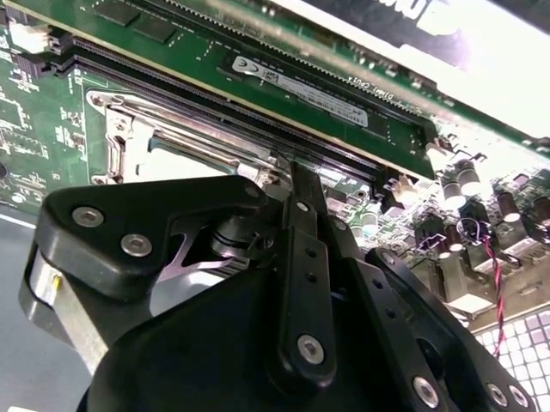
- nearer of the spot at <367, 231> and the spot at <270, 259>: the spot at <270, 259>
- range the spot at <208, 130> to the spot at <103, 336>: 100 mm
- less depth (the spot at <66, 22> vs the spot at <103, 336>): the spot at <103, 336>
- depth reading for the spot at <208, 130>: 147 mm
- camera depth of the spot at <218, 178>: 112 mm
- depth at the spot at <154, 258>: 74 mm
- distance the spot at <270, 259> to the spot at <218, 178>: 33 mm
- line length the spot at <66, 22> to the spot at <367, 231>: 146 mm
